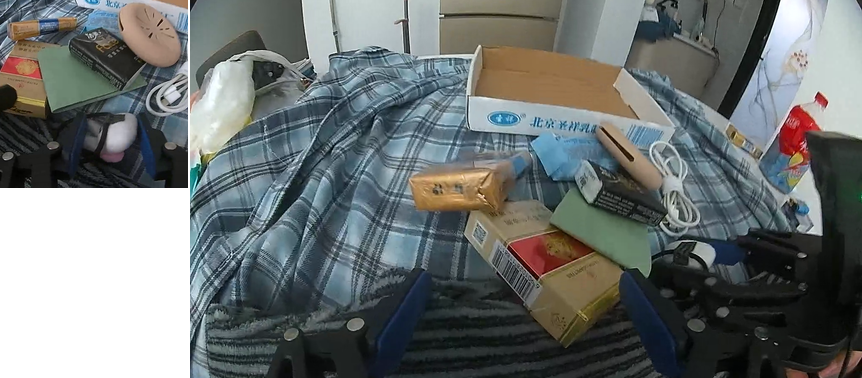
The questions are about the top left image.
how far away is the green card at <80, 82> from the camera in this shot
~13.5 centimeters
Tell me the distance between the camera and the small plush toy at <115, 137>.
~10.1 centimeters
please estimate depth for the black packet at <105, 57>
~12.6 centimeters
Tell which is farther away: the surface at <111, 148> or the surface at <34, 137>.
the surface at <34, 137>
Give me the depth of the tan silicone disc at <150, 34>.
~13.7 centimeters
